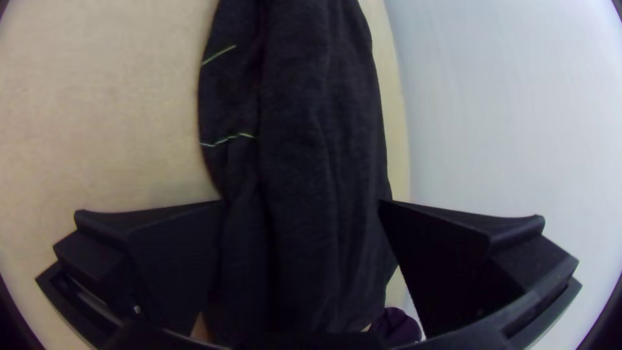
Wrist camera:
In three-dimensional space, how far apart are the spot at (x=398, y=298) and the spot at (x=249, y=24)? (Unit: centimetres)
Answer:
Roughly 46.3 cm in a straight line.
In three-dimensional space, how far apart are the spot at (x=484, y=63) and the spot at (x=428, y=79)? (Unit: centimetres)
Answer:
Roughly 12.7 cm in a straight line.
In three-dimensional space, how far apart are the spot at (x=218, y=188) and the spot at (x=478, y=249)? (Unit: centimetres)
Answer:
Roughly 10.5 cm in a straight line.
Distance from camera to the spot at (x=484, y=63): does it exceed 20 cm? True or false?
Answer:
True
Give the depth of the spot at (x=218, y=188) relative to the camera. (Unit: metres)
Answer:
It's 0.098 m away.
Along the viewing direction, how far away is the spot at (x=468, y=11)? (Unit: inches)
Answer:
The depth is 11.7 in.
